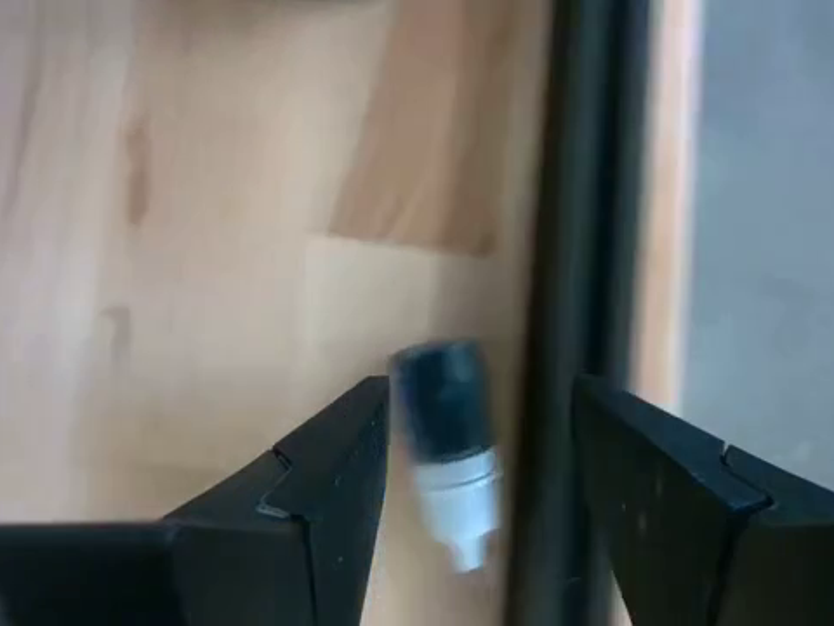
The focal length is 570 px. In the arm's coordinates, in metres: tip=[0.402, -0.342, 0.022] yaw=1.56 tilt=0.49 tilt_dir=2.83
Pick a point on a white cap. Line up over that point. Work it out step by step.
White cap: at (459, 499)
Spot straight below the gripper: (479, 406)
Offset right in the image ~ -0.004 m
Offset up in the image ~ -0.020 m
Image right, in the arm's axes = (cos(yaw), sin(yaw)) = (cos(1.56), sin(1.56)) = (0.011, 1.000)
Image up, in the arm's axes = (-sin(yaw), cos(yaw)) = (-1.000, 0.011)
Move = offset right * image right + offset up * image up = -0.004 * (0.011, 1.000) + (-0.020) * (-1.000, 0.011) = (0.020, -0.004) m
Goal = tip + move = (0.402, -0.342) + (0.020, -0.004) = (0.422, -0.346) m
Distance to move = sqrt(0.020**2 + (-0.004)**2) = 0.02040 m
Already lined up (within 0.02 m)? 0.02040 >= 0.02, so no
